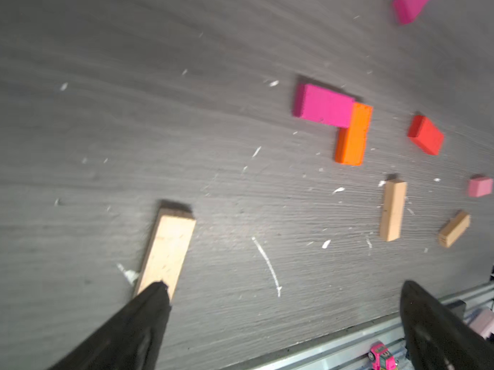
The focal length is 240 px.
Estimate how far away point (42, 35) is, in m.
0.133
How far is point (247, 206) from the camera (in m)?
0.216
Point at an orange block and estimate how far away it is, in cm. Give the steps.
Position in the image: (351, 143)
Endpoints: (338, 131), (367, 136)
Size in pixels = sqrt((367 - 338)^2 + (136 - 131)^2) = 29 px
Actual size ≈ 3.2 cm
Distance = focal length * actual size / size in pixels = 240 * 3.2 / 29 = 26.5 cm
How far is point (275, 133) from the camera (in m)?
0.218
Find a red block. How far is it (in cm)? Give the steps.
Position in the image: (426, 135)
Endpoints: (417, 145), (434, 125)
Size in pixels = sqrt((434 - 417)^2 + (145 - 125)^2) = 26 px
Actual size ≈ 3.6 cm
Distance = focal length * actual size / size in pixels = 240 * 3.6 / 26 = 33.2 cm
